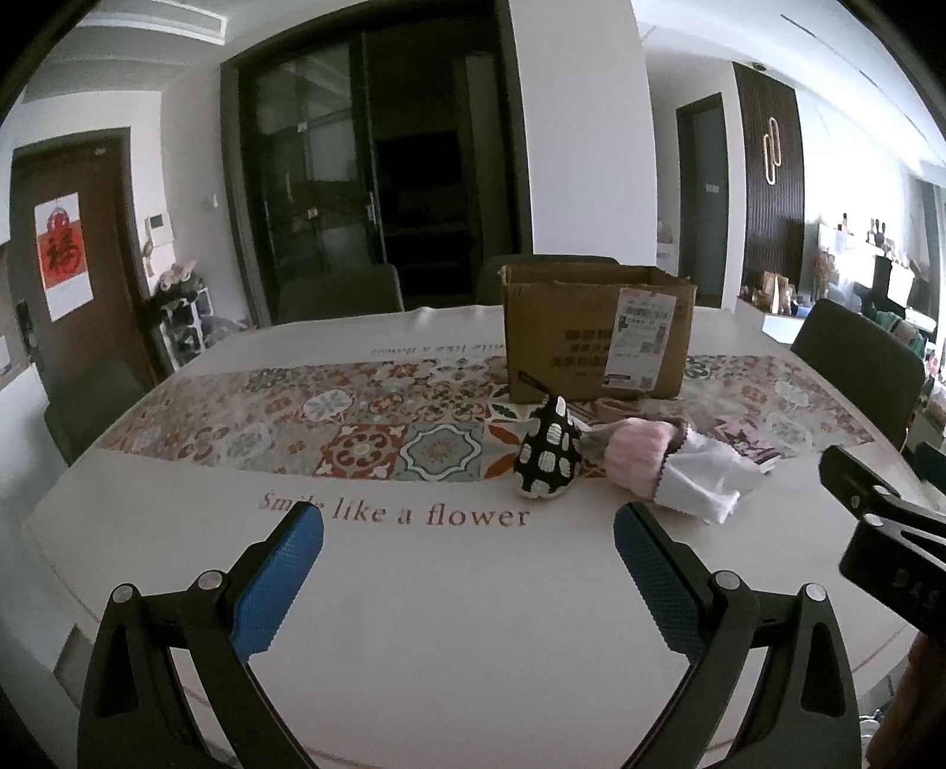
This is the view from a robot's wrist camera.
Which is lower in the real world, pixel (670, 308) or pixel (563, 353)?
Pixel (563, 353).

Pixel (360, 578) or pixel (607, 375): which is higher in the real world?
Pixel (607, 375).

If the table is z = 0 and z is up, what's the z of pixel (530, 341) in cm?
Around 8.6 centimetres.

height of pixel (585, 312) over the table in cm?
Around 12.1 centimetres.

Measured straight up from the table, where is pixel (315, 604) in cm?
Around 0.0 centimetres.

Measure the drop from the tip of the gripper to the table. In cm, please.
Around 14.8 centimetres.

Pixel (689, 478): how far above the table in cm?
Around 4.4 centimetres.

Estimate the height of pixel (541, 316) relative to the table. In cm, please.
Around 11.7 centimetres.

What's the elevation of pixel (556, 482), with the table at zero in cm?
Around 2.1 centimetres.

